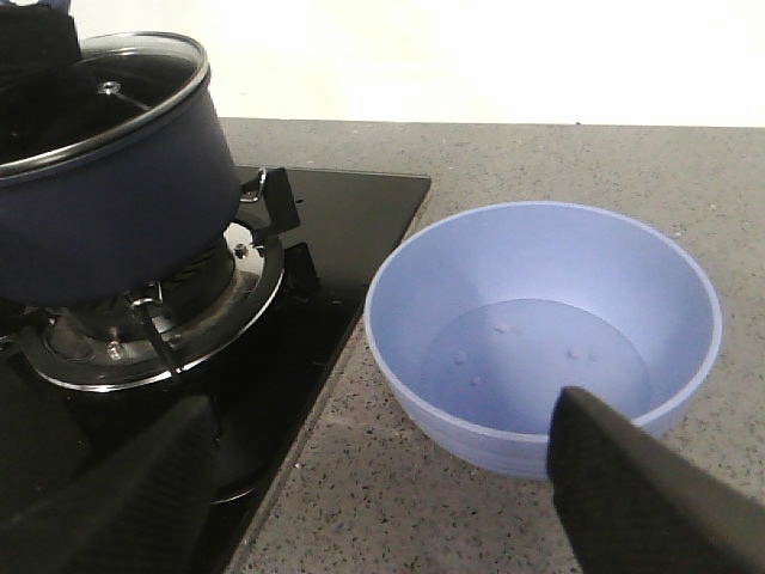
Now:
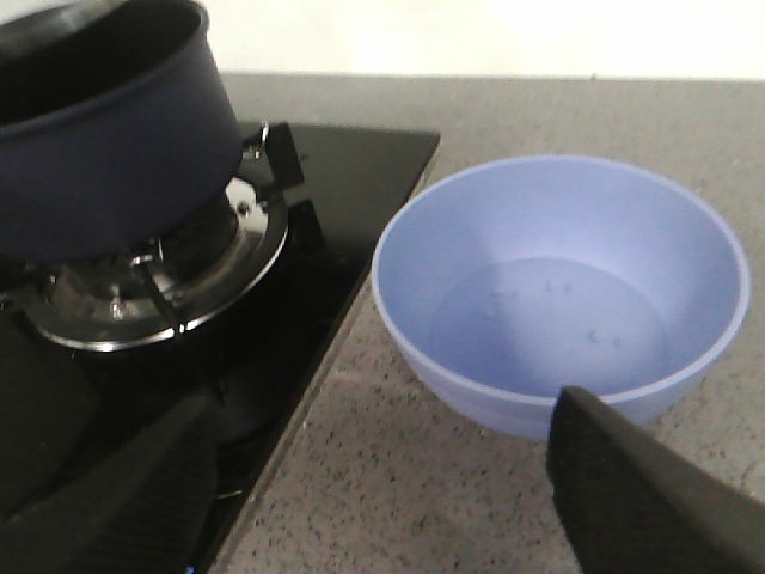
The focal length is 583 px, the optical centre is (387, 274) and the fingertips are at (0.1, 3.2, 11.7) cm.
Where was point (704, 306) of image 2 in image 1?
[682, 344]
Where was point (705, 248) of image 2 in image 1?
[681, 289]
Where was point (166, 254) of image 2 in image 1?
[165, 296]
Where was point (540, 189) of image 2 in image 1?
[526, 233]
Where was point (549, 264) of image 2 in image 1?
[537, 305]
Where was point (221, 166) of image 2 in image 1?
[220, 211]
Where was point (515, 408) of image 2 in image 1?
[505, 446]
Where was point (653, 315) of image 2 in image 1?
[635, 353]
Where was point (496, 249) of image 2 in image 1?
[486, 290]
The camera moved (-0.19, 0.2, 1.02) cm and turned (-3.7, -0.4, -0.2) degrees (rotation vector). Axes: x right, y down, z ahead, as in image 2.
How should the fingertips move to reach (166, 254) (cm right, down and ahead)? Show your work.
Same point in image 1: (165, 296)
Lens distortion: small
Corrected for the turn = (165, 296) rotated by (3.7, 0.4, 0.2) degrees = (170, 258)
Disparity in x = 170 − 166 = 4 px, too small to triangulate
Estimated depth ≈ 34.2 cm
Right of the camera ≈ -12.8 cm
Down from the camera ≈ -1.2 cm
Offset = (right, down, depth) − fingertips = (-12.8, -1.2, 34.2) − (0.1, 3.2, 11.7) = (-12.9, -4.4, 22.5) cm
Between the fingers? no
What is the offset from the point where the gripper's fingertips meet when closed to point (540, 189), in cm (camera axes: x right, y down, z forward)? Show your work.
Same point in image 1: (526, 233)
Lens distortion: small
Corrected for the turn = (526, 233) rotated by (3.7, 0.4, 0.2) degrees = (531, 195)
Disparity in x = 531 − 540 = -9 px, too small to triangulate
Estimated depth ≈ 30.8 cm
Right of the camera = (x − centre x) × depth / focal length = (540 − 387) × 30.8 / 583 = 8.1 cm
Down from the camera = (y − centre y) × depth / focal length = (189 − 274) × 30.8 / 583 = -4.5 cm
Offset = (right, down, depth) − fingertips = (8.1, -4.5, 30.8) − (0.1, 3.2, 11.7) = (8.0, -7.7, 19.1) cm
Between the fingers? no
